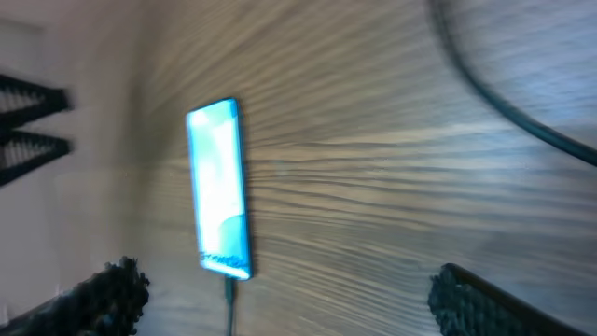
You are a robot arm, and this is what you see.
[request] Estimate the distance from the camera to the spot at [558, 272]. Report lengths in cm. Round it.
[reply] ~13 centimeters
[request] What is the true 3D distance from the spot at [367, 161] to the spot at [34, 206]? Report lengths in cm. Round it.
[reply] ~87 centimeters
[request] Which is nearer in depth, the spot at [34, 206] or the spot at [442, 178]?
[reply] the spot at [442, 178]
